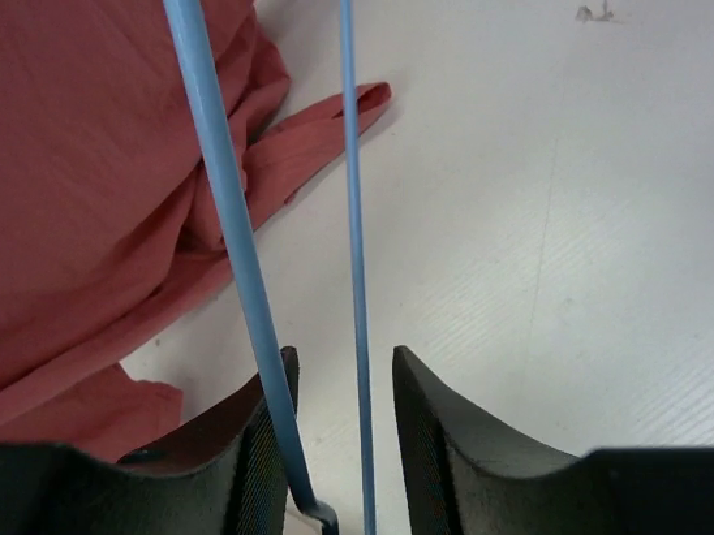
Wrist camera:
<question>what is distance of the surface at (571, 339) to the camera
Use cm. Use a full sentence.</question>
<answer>In camera coordinates, the surface at (571, 339) has a depth of 34.3 centimetres.</answer>
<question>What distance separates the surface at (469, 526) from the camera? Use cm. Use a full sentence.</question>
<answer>The distance between the lens and the surface at (469, 526) is 6.3 centimetres.</answer>
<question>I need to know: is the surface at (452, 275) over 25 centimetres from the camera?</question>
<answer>Yes.</answer>
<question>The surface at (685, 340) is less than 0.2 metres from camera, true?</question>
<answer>No.</answer>
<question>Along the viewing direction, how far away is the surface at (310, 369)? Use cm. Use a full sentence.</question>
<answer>From the viewpoint of this photo, the surface at (310, 369) is 40.3 centimetres away.</answer>
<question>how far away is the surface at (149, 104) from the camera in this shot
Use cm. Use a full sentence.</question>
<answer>The estimated depth of the surface at (149, 104) from the camera is 30.6 centimetres.</answer>
